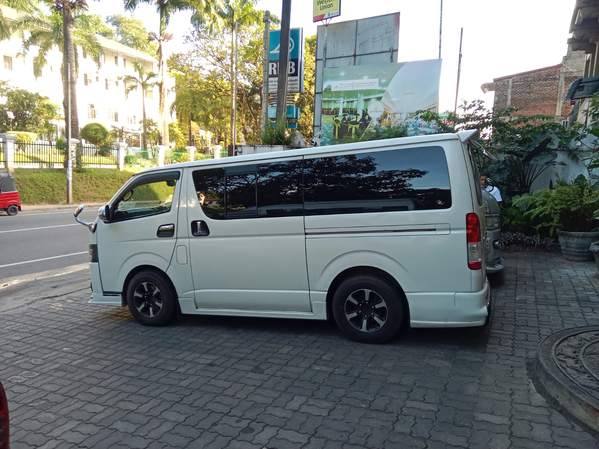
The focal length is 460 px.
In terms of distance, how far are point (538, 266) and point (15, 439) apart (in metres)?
8.16

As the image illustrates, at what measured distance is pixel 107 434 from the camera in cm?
325

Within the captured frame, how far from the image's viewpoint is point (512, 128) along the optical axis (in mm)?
11336

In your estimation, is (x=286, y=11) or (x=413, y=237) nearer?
(x=413, y=237)

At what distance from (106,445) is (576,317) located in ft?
16.9

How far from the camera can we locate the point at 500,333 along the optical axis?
504cm

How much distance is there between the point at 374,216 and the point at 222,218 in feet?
5.70

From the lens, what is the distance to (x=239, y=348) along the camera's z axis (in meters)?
4.87

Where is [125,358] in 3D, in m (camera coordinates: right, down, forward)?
(-1.77, 1.36, 4.70)

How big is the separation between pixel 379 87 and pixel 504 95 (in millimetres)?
20276

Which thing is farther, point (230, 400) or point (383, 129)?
point (383, 129)

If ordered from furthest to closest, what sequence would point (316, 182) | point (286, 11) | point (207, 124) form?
point (207, 124), point (286, 11), point (316, 182)

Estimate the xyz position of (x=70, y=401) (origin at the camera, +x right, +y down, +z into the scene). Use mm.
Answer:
(-1882, 1454, 3785)

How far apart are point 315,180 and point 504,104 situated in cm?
3346

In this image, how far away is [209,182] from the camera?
5352 millimetres

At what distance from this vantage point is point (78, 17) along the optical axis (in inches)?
1037

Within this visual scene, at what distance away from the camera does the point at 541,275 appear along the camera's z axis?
7.69 m

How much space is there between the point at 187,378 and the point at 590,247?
267 inches

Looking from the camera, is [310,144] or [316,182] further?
[310,144]

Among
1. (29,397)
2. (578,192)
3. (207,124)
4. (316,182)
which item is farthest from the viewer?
(207,124)

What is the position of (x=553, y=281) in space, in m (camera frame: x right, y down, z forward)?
(3.97, 0.90, 7.20)

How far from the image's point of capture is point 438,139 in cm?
436

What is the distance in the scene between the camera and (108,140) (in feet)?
121
